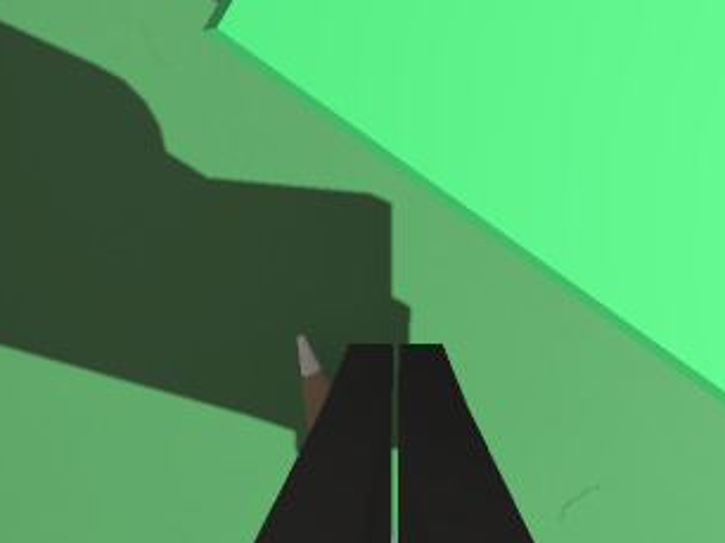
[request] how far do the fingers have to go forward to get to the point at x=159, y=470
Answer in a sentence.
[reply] The point at x=159, y=470 lies ahead of the gripper tips, along the gripper axis, by 0.7 in.
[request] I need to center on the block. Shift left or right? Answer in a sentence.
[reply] With the gripper as reference, the block sits to the right.
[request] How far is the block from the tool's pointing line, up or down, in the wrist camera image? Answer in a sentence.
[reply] In the tool frame, the up-or-down offset from the tool line to the block is 2.1 in up.
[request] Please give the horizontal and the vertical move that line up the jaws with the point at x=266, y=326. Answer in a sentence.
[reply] The sideways and vertical offset from the gripper's axis to the point at x=266, y=326 is 0.7 in to the left and 0.3 in up.
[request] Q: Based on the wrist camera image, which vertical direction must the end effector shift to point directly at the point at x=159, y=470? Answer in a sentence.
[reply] The gripper, to aim squarely at the point at x=159, y=470, must move in the image down.
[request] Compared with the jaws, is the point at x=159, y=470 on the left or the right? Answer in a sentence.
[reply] Aligning the TCP with the point at x=159, y=470 requires a shift to the left.
